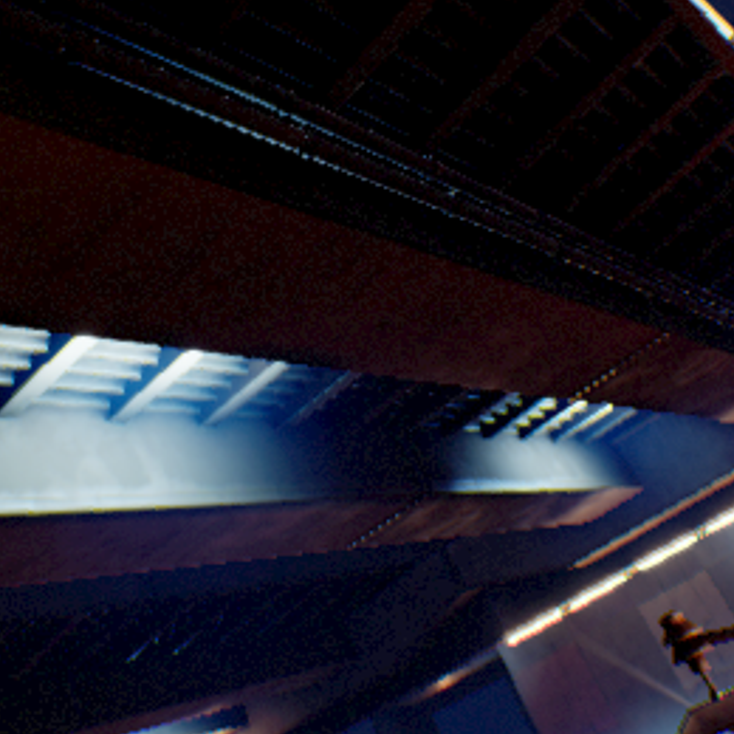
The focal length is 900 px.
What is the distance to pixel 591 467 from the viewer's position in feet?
81.6

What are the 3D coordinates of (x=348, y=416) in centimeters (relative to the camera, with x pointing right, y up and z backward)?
(-37, -76, -1676)

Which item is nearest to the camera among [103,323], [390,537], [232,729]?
[103,323]

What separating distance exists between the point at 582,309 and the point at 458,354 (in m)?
1.93

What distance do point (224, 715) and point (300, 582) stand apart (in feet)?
27.5

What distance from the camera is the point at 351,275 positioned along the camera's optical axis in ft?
29.6

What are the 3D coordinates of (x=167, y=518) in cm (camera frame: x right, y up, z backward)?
(-278, -197, -1295)

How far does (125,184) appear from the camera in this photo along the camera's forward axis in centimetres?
637

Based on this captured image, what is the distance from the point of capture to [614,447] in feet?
88.9

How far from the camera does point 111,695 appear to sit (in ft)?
78.8

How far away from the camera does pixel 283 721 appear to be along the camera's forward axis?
33571mm

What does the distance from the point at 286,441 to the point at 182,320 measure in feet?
23.3

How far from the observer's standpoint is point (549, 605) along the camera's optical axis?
97.8 feet

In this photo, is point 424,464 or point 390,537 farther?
point 390,537

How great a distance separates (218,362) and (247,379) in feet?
2.11

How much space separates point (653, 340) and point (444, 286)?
254 inches

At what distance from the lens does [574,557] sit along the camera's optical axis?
1098 inches

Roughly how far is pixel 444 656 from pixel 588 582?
567 cm

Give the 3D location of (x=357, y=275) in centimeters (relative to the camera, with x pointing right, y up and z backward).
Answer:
(-11, 97, -909)

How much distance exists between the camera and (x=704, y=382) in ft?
63.9

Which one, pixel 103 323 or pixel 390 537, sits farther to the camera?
pixel 390 537

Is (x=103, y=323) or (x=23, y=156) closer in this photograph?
(x=23, y=156)

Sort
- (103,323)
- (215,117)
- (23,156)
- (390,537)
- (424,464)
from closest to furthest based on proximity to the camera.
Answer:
(23,156) → (215,117) → (103,323) → (424,464) → (390,537)
